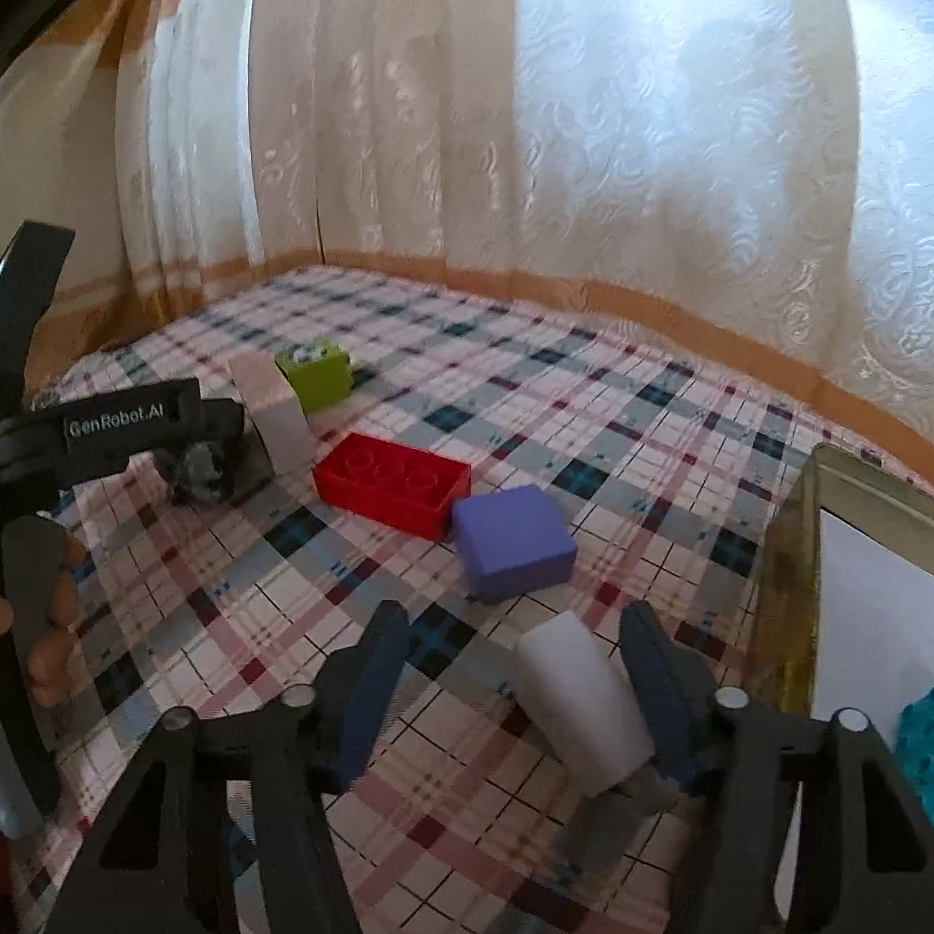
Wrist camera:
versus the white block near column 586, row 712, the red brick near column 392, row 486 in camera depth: farther
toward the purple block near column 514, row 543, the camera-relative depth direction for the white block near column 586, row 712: farther
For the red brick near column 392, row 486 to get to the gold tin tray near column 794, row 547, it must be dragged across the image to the right.
